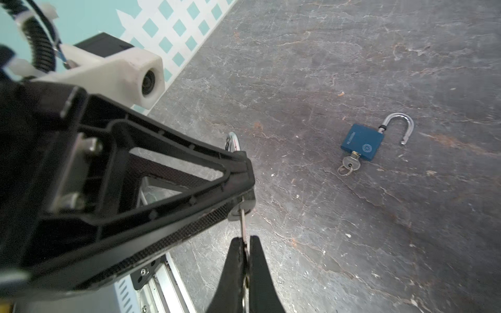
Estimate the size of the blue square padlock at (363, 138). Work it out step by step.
Physical size ≈ 3.5 cm
Edge pixels: (356, 152), (369, 127)
Size in the image = √((369 − 356)² + (152 − 127)²) = 28 px
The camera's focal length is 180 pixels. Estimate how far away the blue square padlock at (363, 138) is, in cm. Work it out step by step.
Depth = focal length × physical size / size in the image = 180 × 3.5 / 28 = 22.5 cm
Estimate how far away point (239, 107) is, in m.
0.349
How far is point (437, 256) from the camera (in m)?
0.175
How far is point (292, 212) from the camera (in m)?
0.244
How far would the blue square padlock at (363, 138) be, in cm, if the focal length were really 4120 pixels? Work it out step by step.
Depth = focal length × physical size / size in the image = 4120 × 3.5 / 28 = 515.0 cm
